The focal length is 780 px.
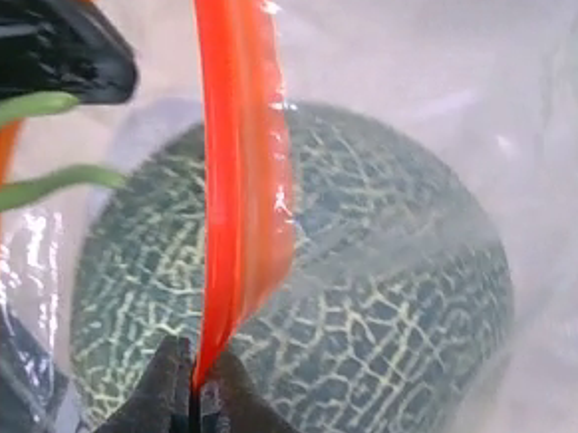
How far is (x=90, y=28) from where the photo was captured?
0.634 ft

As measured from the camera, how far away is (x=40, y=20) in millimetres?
185

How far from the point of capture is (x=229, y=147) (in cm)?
11.7

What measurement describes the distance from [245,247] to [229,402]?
2.6cm

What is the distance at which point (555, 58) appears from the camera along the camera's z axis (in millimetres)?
383

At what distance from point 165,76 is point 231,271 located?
36.5 cm

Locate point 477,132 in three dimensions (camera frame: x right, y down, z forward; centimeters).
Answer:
(9.0, -4.0, 39.0)

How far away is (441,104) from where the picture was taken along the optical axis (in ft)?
1.312

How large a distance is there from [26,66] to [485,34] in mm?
265

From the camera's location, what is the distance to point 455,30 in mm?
405

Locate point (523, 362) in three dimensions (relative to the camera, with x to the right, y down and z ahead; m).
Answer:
(0.106, 0.067, 0.366)

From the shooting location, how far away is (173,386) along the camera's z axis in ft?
0.363

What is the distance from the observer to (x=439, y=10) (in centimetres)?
41.0

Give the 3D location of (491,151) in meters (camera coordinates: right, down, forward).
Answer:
(0.095, -0.030, 0.387)

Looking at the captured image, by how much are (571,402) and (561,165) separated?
107mm

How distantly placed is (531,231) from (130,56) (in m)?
0.233

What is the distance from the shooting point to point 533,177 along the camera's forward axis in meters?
0.379
